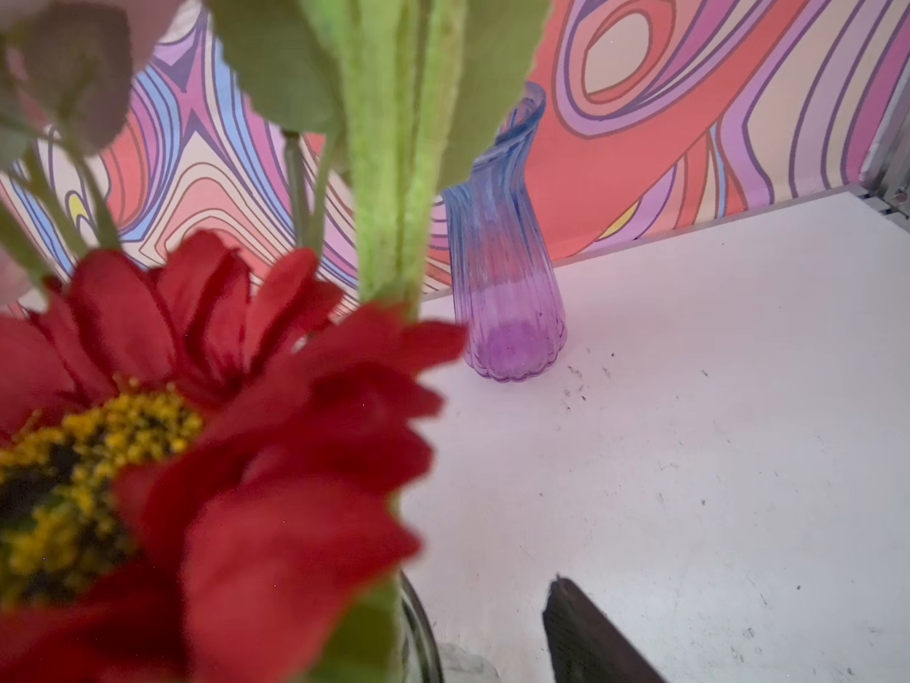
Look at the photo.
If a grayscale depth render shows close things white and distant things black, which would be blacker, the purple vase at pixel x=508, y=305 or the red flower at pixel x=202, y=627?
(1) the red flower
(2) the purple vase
2
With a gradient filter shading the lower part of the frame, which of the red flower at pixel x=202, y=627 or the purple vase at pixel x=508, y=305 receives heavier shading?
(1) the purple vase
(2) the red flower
2
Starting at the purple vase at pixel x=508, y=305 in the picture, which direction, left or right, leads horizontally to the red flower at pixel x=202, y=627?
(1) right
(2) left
2
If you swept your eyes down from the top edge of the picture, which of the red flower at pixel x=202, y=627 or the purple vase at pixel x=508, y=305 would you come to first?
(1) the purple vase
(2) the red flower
1
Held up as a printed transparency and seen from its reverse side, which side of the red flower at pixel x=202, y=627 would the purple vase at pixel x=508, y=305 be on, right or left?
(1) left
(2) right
1
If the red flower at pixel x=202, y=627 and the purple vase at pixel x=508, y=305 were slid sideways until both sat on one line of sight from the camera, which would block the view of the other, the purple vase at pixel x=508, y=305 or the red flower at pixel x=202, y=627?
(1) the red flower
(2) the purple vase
1
